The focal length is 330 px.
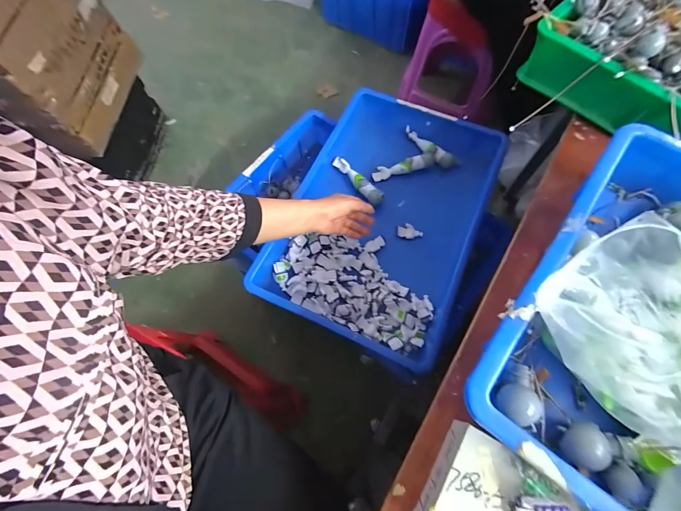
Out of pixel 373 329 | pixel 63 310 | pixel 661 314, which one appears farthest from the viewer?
pixel 373 329

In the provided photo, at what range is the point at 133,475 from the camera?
0.227m

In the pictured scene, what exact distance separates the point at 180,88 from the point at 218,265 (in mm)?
1027

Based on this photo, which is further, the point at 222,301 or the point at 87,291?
the point at 222,301

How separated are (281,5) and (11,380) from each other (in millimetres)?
2017

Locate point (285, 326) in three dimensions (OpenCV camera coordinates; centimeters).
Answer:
(-18.4, 23.6, 110.6)

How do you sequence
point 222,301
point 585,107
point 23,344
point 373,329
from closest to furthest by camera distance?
1. point 23,344
2. point 585,107
3. point 373,329
4. point 222,301

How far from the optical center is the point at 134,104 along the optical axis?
4.303 ft

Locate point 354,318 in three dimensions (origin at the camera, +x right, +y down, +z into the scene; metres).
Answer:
(0.027, 0.120, 0.632)

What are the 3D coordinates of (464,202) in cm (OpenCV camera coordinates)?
(27.9, -12.1, 73.7)

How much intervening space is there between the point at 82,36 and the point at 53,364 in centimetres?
123.8

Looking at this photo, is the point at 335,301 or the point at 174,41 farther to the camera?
the point at 174,41

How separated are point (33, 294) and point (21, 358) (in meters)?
0.035

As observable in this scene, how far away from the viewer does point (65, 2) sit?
89.9cm

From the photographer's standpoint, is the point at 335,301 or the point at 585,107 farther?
the point at 335,301

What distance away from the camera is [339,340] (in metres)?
1.055

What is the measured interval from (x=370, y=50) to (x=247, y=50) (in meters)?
0.575

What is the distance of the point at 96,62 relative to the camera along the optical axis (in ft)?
3.426

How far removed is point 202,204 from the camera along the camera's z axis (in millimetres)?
410

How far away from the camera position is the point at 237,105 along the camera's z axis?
5.181 ft

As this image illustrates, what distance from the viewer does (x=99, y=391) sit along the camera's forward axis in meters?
0.203

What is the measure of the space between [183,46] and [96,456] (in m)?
1.818

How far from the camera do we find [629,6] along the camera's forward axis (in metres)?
0.401
